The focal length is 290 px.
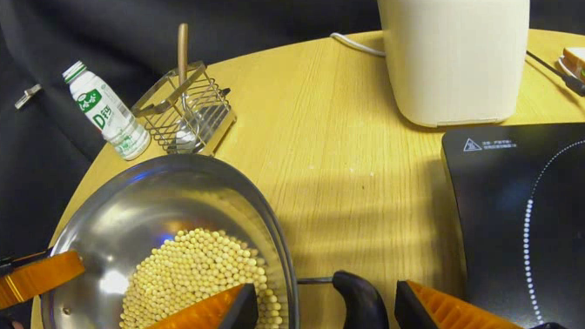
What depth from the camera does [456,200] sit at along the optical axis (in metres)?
0.15

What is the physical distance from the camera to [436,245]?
0.18 m

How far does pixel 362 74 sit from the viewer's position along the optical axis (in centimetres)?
37.3

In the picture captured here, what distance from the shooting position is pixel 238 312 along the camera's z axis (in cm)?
11.3

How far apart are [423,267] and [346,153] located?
0.15 metres

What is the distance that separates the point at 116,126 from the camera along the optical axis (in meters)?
0.37

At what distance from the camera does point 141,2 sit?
0.51 meters

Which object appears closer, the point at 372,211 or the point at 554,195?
the point at 554,195

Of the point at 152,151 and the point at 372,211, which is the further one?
the point at 152,151

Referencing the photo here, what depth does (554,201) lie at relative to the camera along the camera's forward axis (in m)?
0.12

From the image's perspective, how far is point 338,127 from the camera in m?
0.31

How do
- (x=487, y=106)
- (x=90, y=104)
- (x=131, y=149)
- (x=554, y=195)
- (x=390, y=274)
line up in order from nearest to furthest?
(x=554, y=195) → (x=390, y=274) → (x=487, y=106) → (x=90, y=104) → (x=131, y=149)

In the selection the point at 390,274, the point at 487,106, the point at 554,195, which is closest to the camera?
the point at 554,195

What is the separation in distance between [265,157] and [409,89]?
0.564ft

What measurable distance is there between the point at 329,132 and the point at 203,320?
25.0cm

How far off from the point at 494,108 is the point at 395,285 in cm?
20.3

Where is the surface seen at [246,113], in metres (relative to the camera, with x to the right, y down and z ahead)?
(-0.066, -0.082, 0.392)

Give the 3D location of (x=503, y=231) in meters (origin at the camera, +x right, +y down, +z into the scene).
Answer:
(0.120, 0.044, 0.123)

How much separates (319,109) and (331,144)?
0.249 feet

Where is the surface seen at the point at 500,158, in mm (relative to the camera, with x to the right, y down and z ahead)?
(142, -5, 155)

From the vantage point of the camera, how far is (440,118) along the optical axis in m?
0.24

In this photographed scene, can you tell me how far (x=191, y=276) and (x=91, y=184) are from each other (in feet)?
1.23

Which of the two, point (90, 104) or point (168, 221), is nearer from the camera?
point (168, 221)
